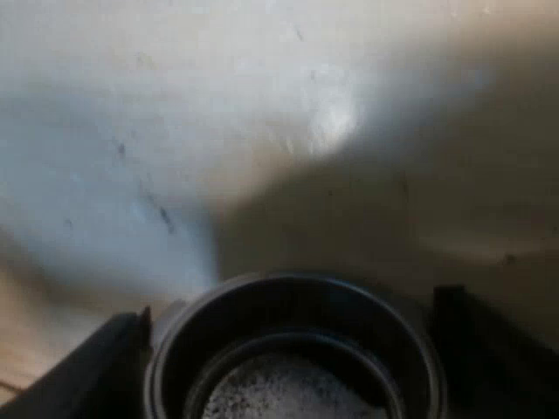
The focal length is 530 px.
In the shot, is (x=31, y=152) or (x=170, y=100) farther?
(x=31, y=152)

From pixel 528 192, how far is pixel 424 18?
3.7 cm

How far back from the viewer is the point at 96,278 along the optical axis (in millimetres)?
174

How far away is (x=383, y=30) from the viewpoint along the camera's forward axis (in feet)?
0.326

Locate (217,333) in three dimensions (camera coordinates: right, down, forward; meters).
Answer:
(-0.016, 0.025, 0.118)

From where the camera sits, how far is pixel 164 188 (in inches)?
5.62

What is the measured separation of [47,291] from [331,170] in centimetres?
12.7

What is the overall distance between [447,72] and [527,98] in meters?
0.014

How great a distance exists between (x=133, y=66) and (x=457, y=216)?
3.29 inches

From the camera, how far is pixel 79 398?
0.073 meters

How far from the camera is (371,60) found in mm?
103

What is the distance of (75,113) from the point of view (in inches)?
5.78

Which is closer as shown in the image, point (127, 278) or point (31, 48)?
point (31, 48)

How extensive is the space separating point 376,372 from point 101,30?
0.338 feet

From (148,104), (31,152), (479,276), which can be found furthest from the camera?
(31,152)

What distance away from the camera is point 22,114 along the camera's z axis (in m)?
0.158

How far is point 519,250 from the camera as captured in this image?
0.104 meters

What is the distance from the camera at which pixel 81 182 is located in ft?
0.518

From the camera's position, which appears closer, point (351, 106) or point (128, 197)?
point (351, 106)

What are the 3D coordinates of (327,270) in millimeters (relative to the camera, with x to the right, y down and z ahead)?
(10, 12, 128)

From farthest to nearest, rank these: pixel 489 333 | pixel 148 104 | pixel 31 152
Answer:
pixel 31 152 → pixel 148 104 → pixel 489 333

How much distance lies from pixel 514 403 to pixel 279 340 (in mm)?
55

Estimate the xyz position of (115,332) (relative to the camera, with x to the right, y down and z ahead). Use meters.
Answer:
(-0.030, 0.020, 0.094)
